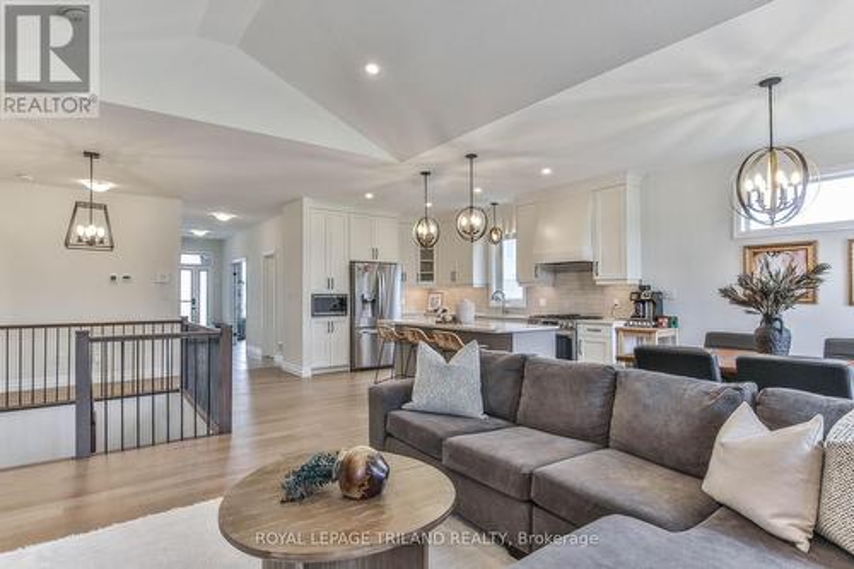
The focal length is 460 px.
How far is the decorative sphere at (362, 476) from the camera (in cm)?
175.7
